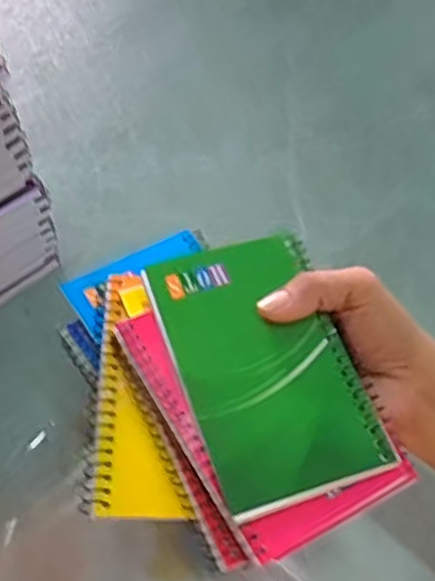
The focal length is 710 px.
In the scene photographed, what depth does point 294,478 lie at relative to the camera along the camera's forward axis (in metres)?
0.30

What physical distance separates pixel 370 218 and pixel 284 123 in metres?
0.12

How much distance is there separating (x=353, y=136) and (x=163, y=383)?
1.177 feet

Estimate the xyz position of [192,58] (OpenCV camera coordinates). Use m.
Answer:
(-0.021, -0.205, 0.654)

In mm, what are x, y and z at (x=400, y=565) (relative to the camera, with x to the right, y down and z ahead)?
(120, 180, 449)

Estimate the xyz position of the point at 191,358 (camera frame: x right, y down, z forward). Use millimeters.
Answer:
(-12, 32, 331)

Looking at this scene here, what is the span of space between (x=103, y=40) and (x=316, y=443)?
0.49 metres

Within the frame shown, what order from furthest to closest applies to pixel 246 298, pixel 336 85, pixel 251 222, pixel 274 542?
pixel 336 85 → pixel 251 222 → pixel 246 298 → pixel 274 542

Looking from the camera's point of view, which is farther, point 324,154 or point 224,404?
point 324,154

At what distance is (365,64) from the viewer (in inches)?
25.57

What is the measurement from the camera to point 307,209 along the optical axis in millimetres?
571

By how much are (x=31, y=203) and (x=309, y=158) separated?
0.23 meters

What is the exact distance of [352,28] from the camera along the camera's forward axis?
67.0 centimetres

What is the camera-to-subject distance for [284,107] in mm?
625

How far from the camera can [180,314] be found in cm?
34.1

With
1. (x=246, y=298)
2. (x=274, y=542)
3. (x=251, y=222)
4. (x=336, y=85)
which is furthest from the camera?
(x=336, y=85)

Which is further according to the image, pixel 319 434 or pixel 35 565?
pixel 35 565

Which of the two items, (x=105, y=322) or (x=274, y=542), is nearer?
(x=274, y=542)

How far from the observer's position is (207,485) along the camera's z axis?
30.6cm

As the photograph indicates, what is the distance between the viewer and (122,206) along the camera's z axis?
0.58 meters

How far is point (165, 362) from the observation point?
1.083ft

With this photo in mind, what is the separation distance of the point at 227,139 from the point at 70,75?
0.516 feet

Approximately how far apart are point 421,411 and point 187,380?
0.12 meters
